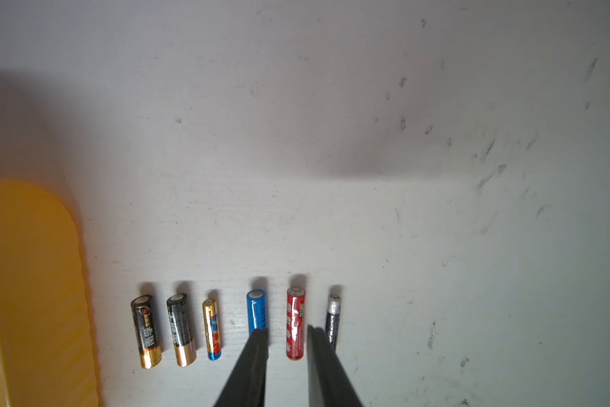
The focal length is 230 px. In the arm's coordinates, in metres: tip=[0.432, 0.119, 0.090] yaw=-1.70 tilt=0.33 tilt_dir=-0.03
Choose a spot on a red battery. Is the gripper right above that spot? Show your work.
Red battery: pixel (295, 310)
Going straight down, the gripper lands at: (288, 267)
Gap right in the picture ≈ 0.006 m
Gap up in the picture ≈ -0.024 m
Picture right, in the arm's axes = (cos(yaw), sin(yaw)) = (cos(-1.70), sin(-1.70)) = (-0.129, -0.992)
Picture up, in the arm's axes = (-sin(yaw), cos(yaw)) = (0.992, -0.129)
Move = gap right × picture right + gap up × picture up = 0.006 × (-0.129, -0.992) + (-0.024) × (0.992, -0.129) = (-0.025, -0.003) m
Target = tip + move = (0.432, 0.119) + (-0.025, -0.003) = (0.407, 0.116) m
Length of the move = √((-0.025)² + (-0.003)²) = 0.025 m
Lined up (within 0.02 m)? 0.025 ≥ 0.02, so no
